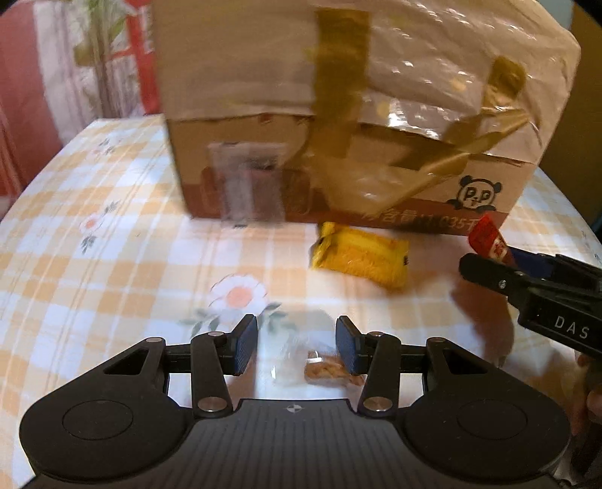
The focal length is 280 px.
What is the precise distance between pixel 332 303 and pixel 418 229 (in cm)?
10.6

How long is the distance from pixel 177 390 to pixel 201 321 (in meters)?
0.048

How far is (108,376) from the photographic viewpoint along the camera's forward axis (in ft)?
0.202

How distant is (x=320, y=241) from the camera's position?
0.699 feet

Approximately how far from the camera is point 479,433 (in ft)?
0.138

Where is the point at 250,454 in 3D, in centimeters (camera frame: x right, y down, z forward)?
(-0.9, 3.9, 4.4)

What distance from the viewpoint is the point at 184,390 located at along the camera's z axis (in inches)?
5.49

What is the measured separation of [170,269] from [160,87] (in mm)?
129

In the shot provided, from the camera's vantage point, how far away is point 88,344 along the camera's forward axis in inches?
5.86

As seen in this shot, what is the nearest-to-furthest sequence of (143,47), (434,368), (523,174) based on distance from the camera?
(434,368) → (523,174) → (143,47)

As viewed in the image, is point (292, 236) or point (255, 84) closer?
point (255, 84)

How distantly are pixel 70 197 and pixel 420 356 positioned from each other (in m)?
0.362

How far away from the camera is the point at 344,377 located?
0.151 meters

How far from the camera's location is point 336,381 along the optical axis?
14.9cm

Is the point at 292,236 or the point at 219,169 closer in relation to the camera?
the point at 219,169

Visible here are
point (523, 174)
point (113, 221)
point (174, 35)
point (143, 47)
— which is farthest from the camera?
point (143, 47)

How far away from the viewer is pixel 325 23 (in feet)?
0.357

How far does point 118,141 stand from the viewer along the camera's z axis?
33.2 cm

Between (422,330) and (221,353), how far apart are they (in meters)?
0.136

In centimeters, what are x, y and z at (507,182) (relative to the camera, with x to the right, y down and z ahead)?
(17.6, -5.9, 17.8)

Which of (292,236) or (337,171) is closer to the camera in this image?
(337,171)

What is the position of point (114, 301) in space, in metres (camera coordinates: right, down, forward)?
(-0.131, 0.034, 0.173)

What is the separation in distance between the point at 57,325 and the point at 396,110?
0.918 ft
